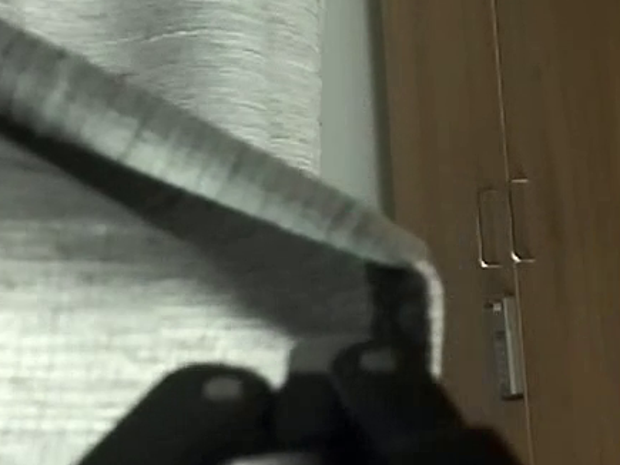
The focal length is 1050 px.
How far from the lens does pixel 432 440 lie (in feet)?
0.340

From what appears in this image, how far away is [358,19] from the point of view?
1.653 metres

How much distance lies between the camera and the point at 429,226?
1.486 meters

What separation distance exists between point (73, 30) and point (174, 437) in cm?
34.1

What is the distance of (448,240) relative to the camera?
1.441 meters

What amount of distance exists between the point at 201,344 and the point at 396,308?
0.059m

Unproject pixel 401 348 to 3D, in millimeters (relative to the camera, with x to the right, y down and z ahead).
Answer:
(11, 14, 129)

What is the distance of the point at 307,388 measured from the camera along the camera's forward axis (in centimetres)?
12.9

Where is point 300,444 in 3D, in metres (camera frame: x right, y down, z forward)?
(-0.001, 0.024, 0.119)

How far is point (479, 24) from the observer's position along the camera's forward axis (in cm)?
135.7

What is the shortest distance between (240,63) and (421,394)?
31.8 cm

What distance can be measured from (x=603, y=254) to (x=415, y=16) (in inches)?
22.15

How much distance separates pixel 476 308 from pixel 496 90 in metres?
0.285

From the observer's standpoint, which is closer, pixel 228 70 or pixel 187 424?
pixel 187 424

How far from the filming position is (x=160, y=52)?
42.0 cm

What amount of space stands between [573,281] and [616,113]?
19.8 centimetres

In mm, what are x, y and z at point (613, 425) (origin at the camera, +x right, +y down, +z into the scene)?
(322, 204, 1109)

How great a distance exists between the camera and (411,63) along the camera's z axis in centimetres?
154.5

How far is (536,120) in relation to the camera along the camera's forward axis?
123.7 cm
